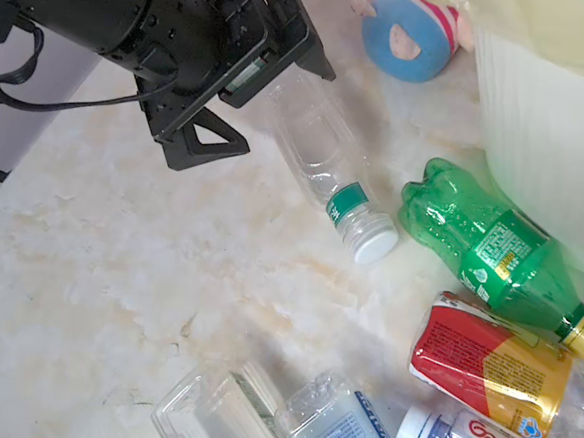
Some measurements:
Query: How far from the camera would you say pixel [430, 370] is (centimetres)? Reply in plain English.
Result: Looking through the camera, pixel [430, 370] is about 29.1 cm away.
Query: Depth of the green bottle @ [495, 244] from the viewer (centimetres)? Reply in plain English.
Result: The distance between the lens and the green bottle @ [495, 244] is 29.5 cm.
Query: What's the distance from my viewpoint to the red-labelled bottle @ [495, 372] (centimetres)? Reply in plain English.
Result: In this image, the depth of the red-labelled bottle @ [495, 372] is roughly 27.2 cm.
Query: What's the distance from my viewpoint to pixel [125, 401] (centimetres)? Reply in plain English.
Result: In camera coordinates, pixel [125, 401] has a depth of 42.2 cm.
Query: Given pixel [387, 14] and pixel [64, 332], return the one farther from the camera. Reply in plain English.
Result: As for pixel [387, 14] and pixel [64, 332], the farther away is pixel [64, 332].
Query: Let me check the distance from the red-labelled bottle @ [495, 372] to the green bottle @ [495, 244]. I need it in centimetres. Reply in plain English.
Result: The real-world distance between the red-labelled bottle @ [495, 372] and the green bottle @ [495, 244] is approximately 7.5 cm.
Query: Give the depth of pixel [475, 370] relative to the camera. I need it in centimetres. Reply in plain English.
Result: The picture puts pixel [475, 370] at a depth of 27.7 cm.
